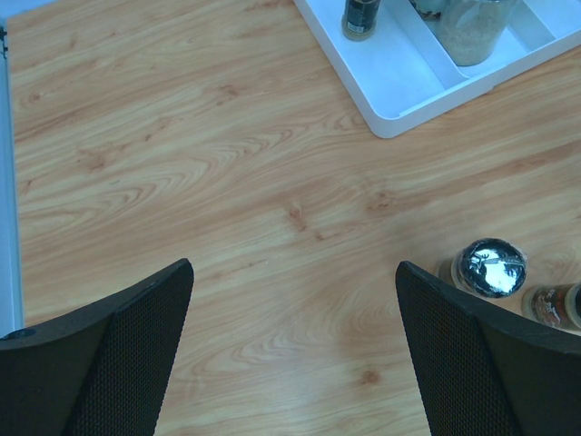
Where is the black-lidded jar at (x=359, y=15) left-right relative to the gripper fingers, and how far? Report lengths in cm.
Looks like 6.8cm to the right.

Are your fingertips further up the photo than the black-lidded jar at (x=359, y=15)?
No.

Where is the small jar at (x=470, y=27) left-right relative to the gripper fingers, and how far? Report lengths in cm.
Looks like 16.7cm to the right.

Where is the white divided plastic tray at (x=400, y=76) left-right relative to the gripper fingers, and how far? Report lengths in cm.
Looks like 11.7cm to the right.

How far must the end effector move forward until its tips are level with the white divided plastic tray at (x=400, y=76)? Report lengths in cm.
About 30.0cm along the axis.

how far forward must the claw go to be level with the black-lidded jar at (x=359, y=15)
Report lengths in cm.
Approximately 33.7cm.

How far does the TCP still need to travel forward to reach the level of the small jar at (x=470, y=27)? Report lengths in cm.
Approx. 27.9cm.

